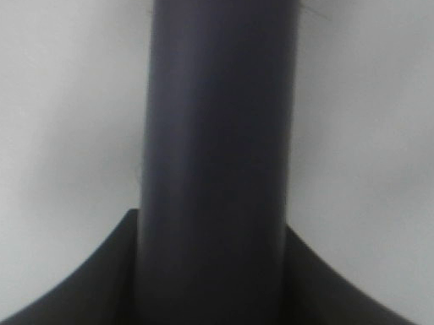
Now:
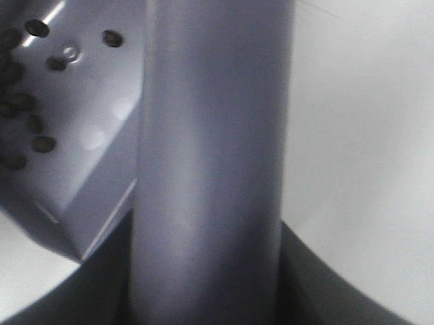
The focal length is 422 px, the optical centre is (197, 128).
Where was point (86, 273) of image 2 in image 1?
on the gripper
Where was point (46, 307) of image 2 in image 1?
on the gripper
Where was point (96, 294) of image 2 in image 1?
on the gripper
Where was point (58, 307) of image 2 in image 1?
on the gripper
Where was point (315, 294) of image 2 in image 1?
on the gripper
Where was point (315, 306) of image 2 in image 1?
on the gripper
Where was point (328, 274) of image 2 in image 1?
on the gripper
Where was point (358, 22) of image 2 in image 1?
out of view
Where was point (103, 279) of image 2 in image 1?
on the gripper
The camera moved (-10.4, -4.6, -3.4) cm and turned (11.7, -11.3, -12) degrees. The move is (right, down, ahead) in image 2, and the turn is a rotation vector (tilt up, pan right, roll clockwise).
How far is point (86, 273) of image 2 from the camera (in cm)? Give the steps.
In image 1: it moves with the camera, so can't triangulate
Depth by eye ≈ 8.3 cm
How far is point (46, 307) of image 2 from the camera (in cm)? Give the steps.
In image 1: it moves with the camera, so can't triangulate
Depth by eye ≈ 7.1 cm
